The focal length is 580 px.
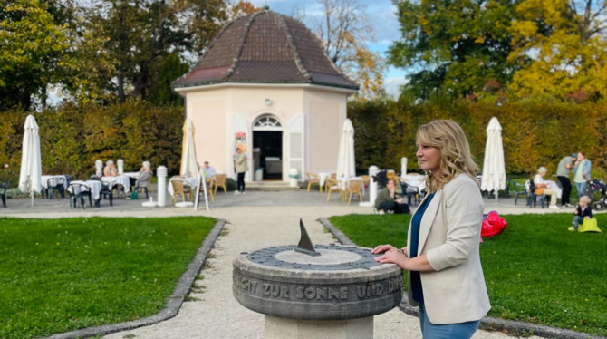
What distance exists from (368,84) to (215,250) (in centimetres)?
3454

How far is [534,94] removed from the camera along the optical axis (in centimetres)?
3250

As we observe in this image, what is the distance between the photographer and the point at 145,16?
1374 inches

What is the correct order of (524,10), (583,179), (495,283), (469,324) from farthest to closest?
(524,10) > (583,179) > (495,283) > (469,324)

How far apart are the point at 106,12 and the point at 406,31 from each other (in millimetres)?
18969

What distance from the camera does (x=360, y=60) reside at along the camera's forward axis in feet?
140

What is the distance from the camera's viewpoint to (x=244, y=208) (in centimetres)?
1630

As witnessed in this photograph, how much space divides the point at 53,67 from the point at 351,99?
23.3 meters

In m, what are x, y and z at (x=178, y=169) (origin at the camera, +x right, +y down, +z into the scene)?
(-6.00, -0.02, 27.91)

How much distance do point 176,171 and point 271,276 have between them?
2550 centimetres

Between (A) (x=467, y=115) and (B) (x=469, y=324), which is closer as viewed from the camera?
(B) (x=469, y=324)

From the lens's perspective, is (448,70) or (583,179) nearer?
(583,179)

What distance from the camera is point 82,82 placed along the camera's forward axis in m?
26.0

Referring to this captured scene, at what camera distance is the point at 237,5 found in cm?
4059

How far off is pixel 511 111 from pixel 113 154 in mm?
18168

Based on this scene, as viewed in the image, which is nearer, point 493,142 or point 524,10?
point 493,142

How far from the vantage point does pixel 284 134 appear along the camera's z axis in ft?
78.6

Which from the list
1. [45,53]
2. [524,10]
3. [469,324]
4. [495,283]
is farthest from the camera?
[524,10]

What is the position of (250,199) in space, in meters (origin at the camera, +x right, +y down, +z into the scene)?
(-1.72, 0.99, 18.83)

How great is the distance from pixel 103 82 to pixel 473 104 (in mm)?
21006

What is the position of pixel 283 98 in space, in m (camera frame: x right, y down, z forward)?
(-0.84, -2.94, 23.94)

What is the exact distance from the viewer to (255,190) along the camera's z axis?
22516mm

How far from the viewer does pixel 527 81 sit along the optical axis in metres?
32.5
